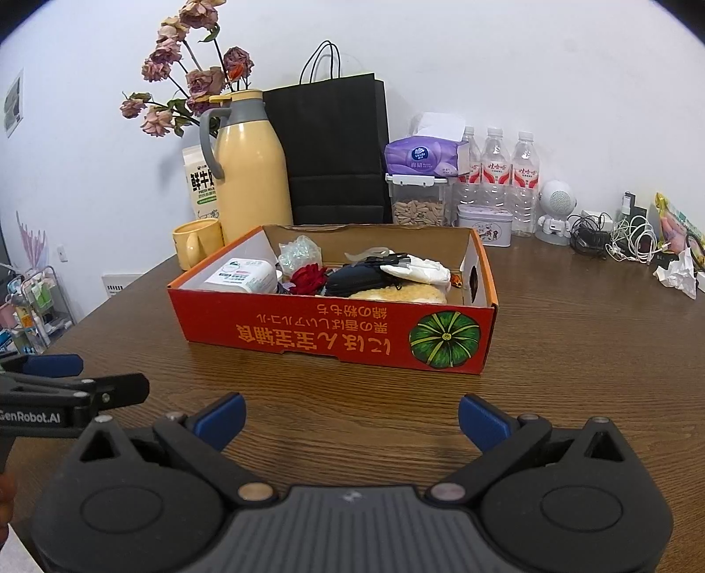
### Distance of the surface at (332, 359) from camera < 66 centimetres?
Yep.

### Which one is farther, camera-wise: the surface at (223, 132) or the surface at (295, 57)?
The surface at (295, 57).

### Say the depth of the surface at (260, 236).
Approx. 48.7 centimetres.

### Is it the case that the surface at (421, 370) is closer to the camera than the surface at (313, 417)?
Nope.

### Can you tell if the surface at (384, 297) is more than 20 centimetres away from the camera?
Yep.

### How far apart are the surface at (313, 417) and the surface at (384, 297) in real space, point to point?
Approx. 12.3 centimetres.

